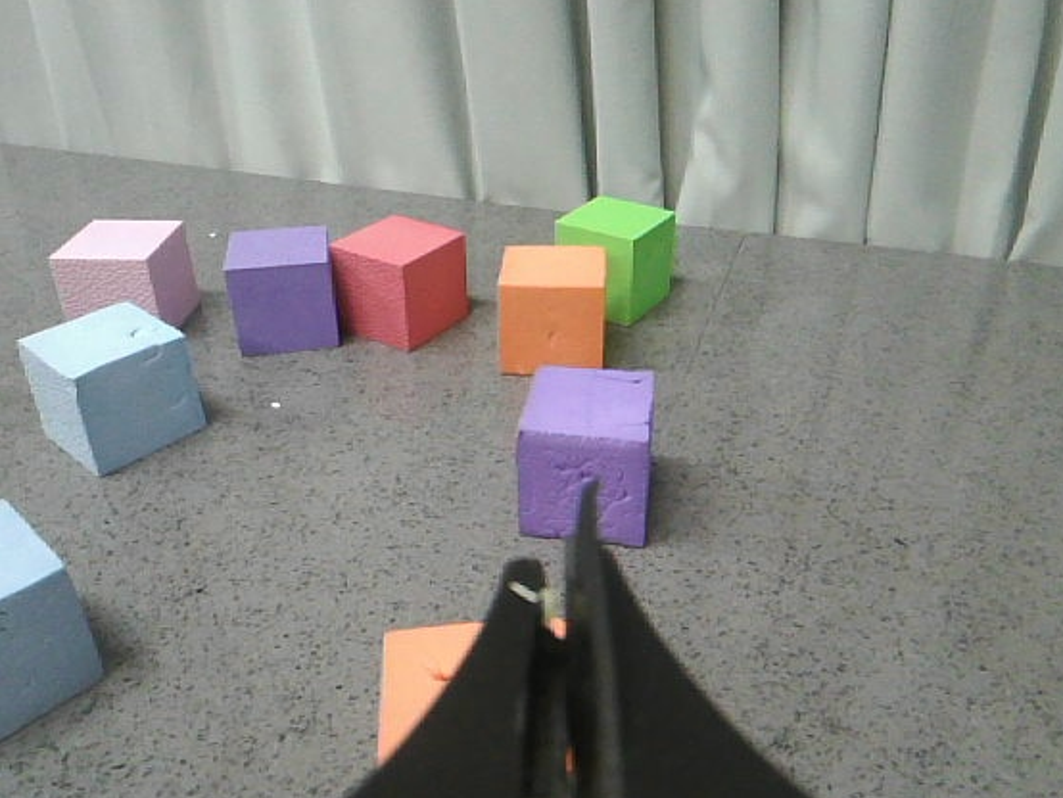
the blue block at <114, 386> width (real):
3.3 inches
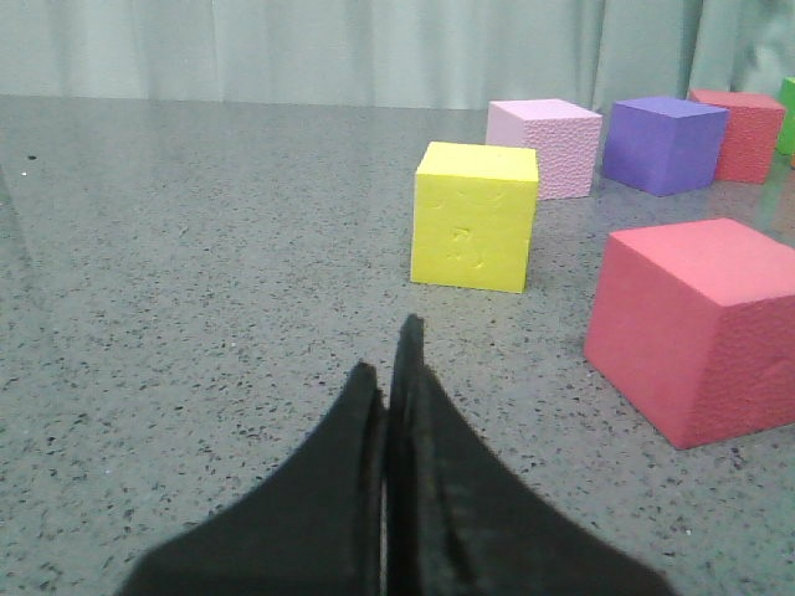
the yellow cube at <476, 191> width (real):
2.3 inches
